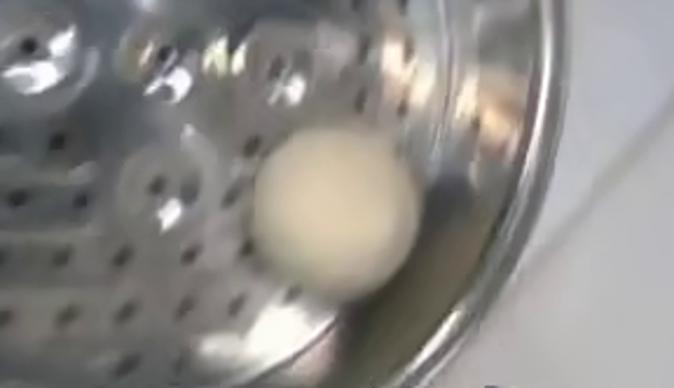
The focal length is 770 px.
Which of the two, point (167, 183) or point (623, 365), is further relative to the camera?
point (623, 365)

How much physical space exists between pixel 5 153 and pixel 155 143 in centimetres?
5.7

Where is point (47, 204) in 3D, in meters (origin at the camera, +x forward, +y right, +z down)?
(0.290, -0.111, 0.004)

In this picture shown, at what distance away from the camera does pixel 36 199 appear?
28.8cm

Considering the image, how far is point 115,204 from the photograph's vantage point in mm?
302

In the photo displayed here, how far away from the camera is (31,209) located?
287mm

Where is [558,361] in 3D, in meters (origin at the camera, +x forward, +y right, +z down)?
(0.549, 0.156, 0.119)

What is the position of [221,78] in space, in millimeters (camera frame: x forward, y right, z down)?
(319, -48, -47)

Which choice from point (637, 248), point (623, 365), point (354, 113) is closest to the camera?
point (354, 113)

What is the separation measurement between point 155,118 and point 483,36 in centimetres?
14.8

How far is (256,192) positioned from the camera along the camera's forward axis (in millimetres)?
323

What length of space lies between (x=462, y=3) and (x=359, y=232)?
11.6 centimetres

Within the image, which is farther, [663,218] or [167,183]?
[663,218]

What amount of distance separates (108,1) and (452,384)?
0.402 metres

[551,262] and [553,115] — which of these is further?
[551,262]

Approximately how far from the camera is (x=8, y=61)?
0.279 metres

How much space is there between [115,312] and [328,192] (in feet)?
0.323

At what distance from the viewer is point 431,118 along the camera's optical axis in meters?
0.362

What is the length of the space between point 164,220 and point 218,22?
0.084 meters

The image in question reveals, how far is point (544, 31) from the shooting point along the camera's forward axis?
32.6cm

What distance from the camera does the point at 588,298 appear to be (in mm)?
578

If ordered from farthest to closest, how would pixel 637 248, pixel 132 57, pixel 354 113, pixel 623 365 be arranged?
pixel 637 248 → pixel 623 365 → pixel 354 113 → pixel 132 57

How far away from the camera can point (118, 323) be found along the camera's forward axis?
30.6 cm
